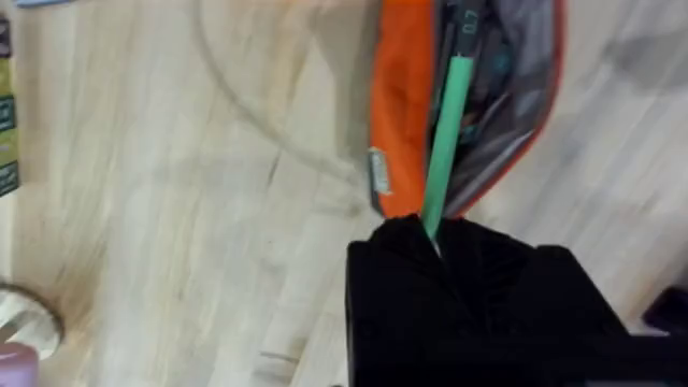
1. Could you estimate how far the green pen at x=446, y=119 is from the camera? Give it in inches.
~7.4 inches.
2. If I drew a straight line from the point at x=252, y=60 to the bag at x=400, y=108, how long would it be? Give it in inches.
~5.5 inches.
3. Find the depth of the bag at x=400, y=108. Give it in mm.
~253 millimeters.
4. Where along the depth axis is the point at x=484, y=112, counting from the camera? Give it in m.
~0.299 meters.
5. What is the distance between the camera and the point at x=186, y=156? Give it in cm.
~35.4 centimeters.
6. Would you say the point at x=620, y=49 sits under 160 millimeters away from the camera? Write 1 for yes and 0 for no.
0
